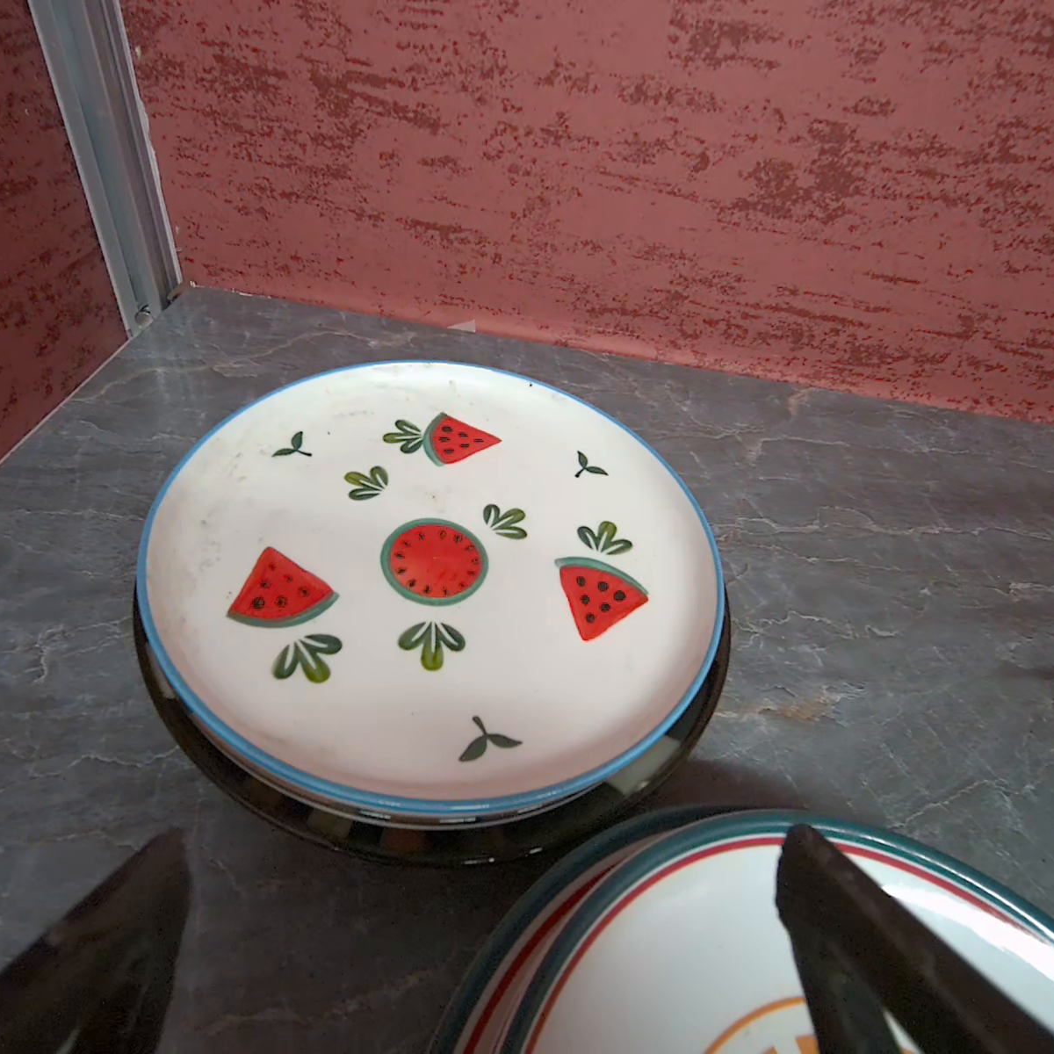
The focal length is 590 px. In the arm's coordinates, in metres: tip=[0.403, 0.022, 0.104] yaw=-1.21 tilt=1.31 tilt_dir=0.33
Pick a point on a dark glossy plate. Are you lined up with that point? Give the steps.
Dark glossy plate: pixel (439, 844)
Where the gripper would land if it went straight down: (448, 985)
Gap right in the picture ≈ -0.003 m
Gap up in the picture ≈ 0.029 m
Picture right, in the arm's axes = (cos(yaw), sin(yaw)) = (cos(-1.21), sin(-1.21)) = (0.353, -0.936)
Picture up, in the arm's axes = (-sin(yaw), cos(yaw)) = (0.936, 0.353)
Move = gap right × picture right + gap up × picture up = -0.003 × (0.353, -0.936) + 0.029 × (0.936, 0.353) = (0.026, 0.013) m
Goal = tip + move = (0.403, 0.022) + (0.026, 0.013) = (0.429, 0.035) m
Length of the move = √(0.026² + 0.013²) = 0.029 m
Lined up (within 0.02 m)? 0.029 ≥ 0.02, so no
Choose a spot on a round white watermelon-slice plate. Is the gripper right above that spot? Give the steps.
Round white watermelon-slice plate: pixel (430, 585)
Where the gripper would land if it went straight down: (448, 985)
Gap right in the picture ≈ -0.011 m
Gap up in the picture ≈ 0.111 m
Picture right, in the arm's axes = (cos(yaw), sin(yaw)) = (cos(-1.21), sin(-1.21)) = (0.353, -0.936)
Picture up, in the arm's axes = (-sin(yaw), cos(yaw)) = (0.936, 0.353)
Move = gap right × picture right + gap up × picture up = -0.011 × (0.353, -0.936) + 0.111 × (0.936, 0.353) = (0.100, 0.049) m
Goal = tip + move = (0.403, 0.022) + (0.100, 0.049) = (0.503, 0.071) m
Length of the move = √(0.100² + 0.049²) = 0.111 m
Lined up (within 0.02 m)? 0.111 ≥ 0.02, so no
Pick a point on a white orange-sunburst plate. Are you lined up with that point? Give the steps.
White orange-sunburst plate: pixel (696, 941)
Where the gripper would land if it went straight down: (448, 985)
Gap right in the picture ≈ 0.065 m
Gap up in the picture ≈ 0.010 m
Picture right, in the arm's axes = (cos(yaw), sin(yaw)) = (cos(-1.21), sin(-1.21)) = (0.353, -0.936)
Picture up, in the arm's axes = (-sin(yaw), cos(yaw)) = (0.936, 0.353)
Move = gap right × picture right + gap up × picture up = 0.065 × (0.353, -0.936) + 0.010 × (0.936, 0.353) = (0.032, -0.057) m
Goal = tip + move = (0.403, 0.022) + (0.032, -0.057) = (0.435, -0.035) m
Length of the move = √(0.032² + (-0.057)²) = 0.065 m
Lined up (within 0.02 m)? 0.065 ≥ 0.02, so no
